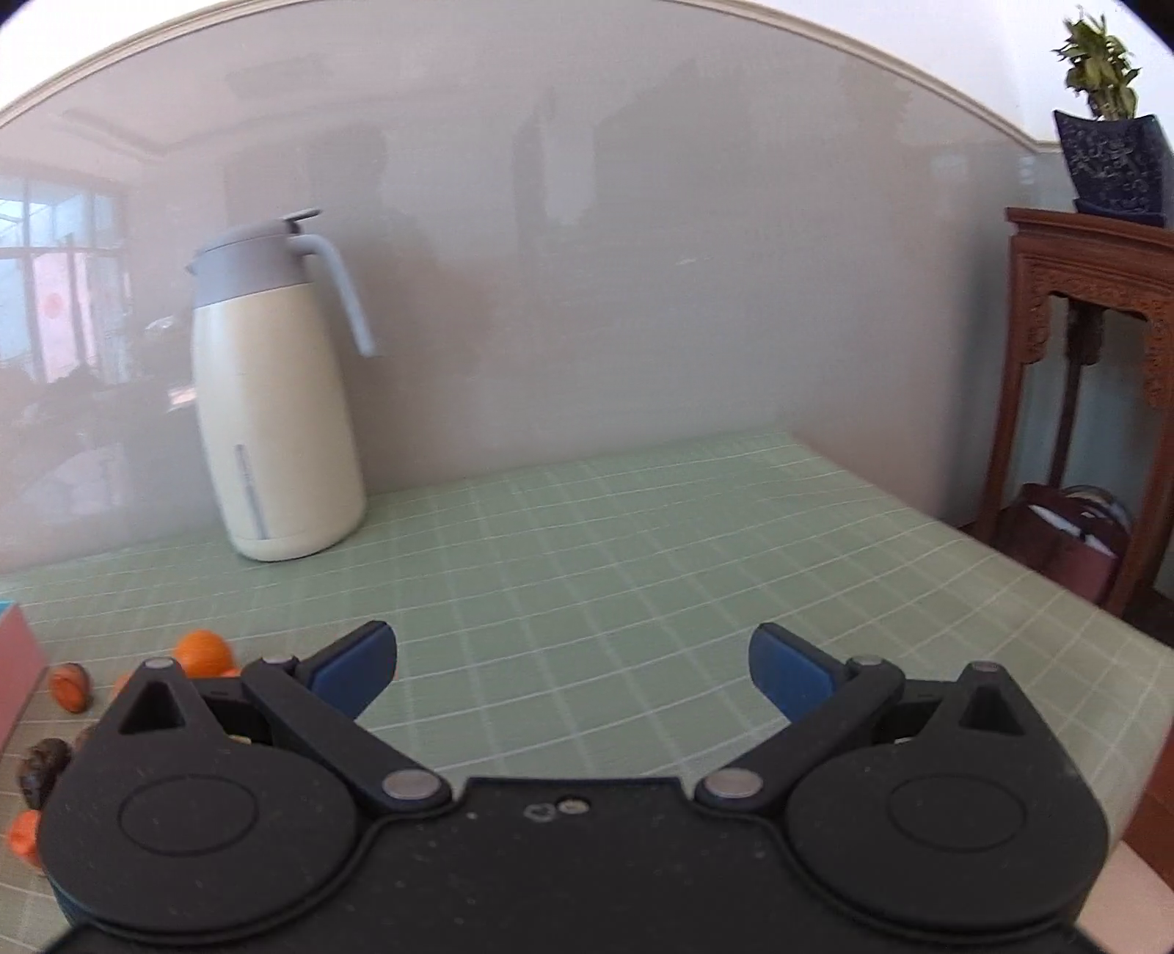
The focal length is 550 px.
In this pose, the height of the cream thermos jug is 0.248m.
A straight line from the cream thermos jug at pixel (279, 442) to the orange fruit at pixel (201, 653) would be 0.174m long.
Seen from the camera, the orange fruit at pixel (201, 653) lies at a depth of 0.242m.
